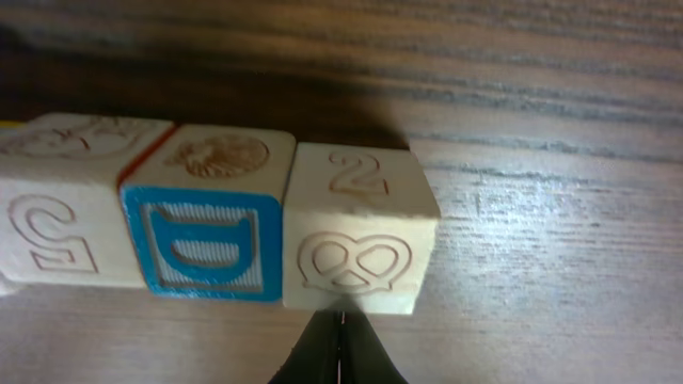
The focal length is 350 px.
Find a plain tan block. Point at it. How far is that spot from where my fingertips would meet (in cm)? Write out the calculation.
Where the fingertips would meet: at (337, 318), depth ≈ 9.5 cm
Plain tan block: at (67, 156), depth ≈ 6.6 cm
Ahead = object depth − fingertip depth = 6.6 − 9.5 = -2.9 cm
Right of the fingertips ≈ -5.2 cm
Down from the fingertips ≈ -4.2 cm
Distance = √(ahead² + right² + down²) = √((-2.9)² + (-5.2)² + (-4.2)²) = 7.3 cm
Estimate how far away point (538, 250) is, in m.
0.11
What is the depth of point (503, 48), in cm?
8.0
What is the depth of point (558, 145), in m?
0.09
